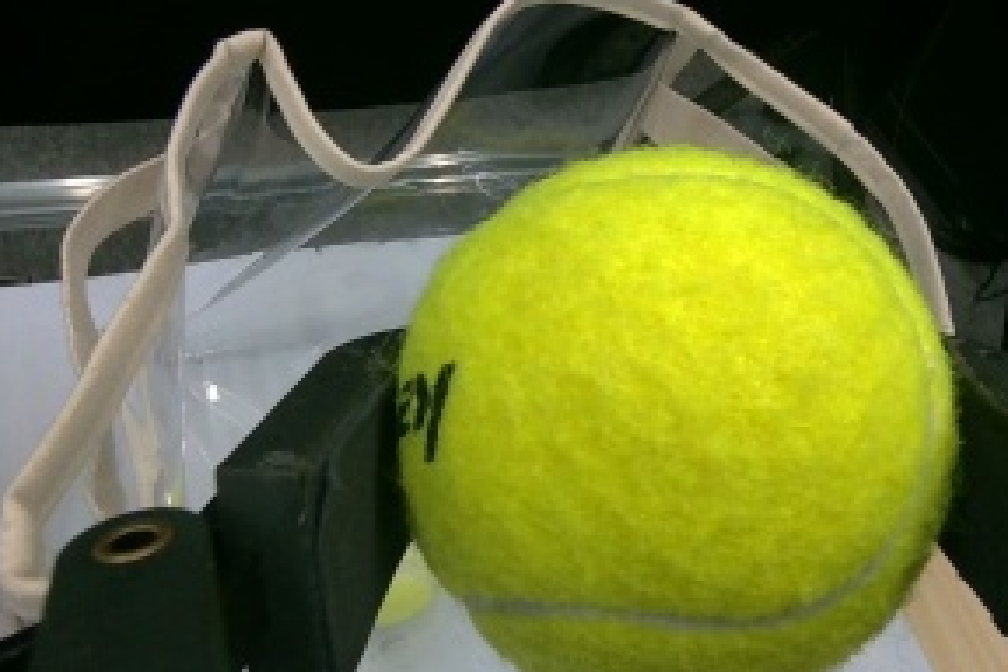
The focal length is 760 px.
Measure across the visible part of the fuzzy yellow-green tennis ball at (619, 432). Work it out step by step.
Real size ~ 6.0 cm
Opposite edges: (399, 445), (955, 414)
Size in the image = sqrt((955 - 399)**2 + (445 - 414)**2) = 557 px
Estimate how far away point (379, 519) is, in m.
0.082
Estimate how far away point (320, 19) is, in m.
1.053
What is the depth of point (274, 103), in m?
0.267
